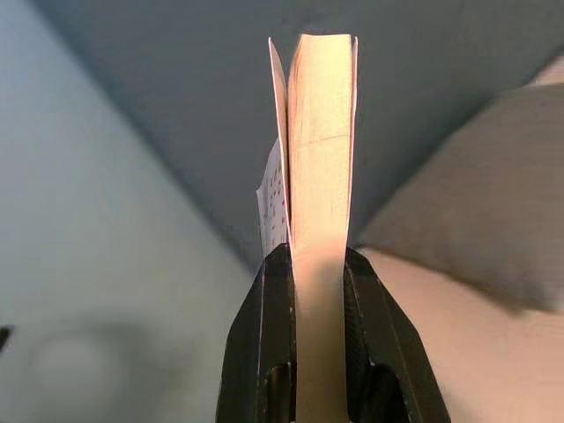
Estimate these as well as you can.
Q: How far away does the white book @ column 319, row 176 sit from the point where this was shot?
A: 3.7 in.
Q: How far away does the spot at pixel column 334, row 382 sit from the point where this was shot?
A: 3.2 in.
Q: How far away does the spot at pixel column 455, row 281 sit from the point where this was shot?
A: 18.6 in.
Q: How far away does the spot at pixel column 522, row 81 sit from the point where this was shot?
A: 32.8 in.
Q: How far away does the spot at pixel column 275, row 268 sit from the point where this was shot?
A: 3.5 in.
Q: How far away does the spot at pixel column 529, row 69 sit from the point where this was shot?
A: 32.9 in.
